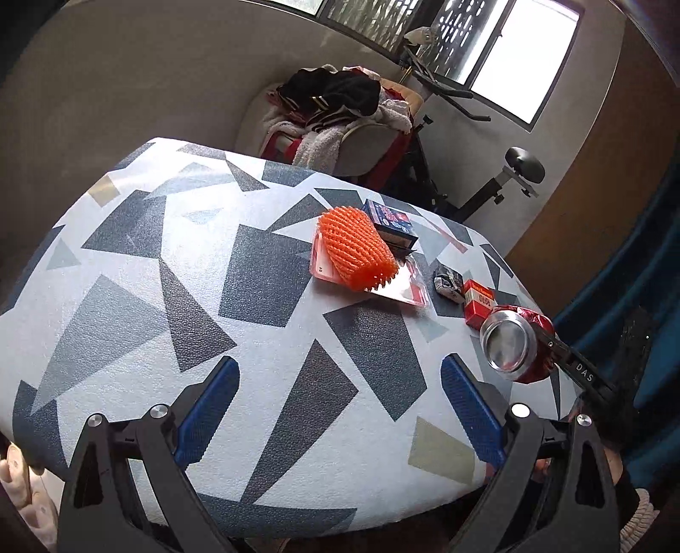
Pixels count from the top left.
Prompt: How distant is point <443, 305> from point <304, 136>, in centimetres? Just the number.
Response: 77.8

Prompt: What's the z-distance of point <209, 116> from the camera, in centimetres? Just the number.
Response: 84.8

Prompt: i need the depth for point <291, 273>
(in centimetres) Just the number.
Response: 29.0

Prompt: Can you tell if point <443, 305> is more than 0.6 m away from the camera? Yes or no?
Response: No

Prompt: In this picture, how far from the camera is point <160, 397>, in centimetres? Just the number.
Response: 14.6

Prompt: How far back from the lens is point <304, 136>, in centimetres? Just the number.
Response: 82.9

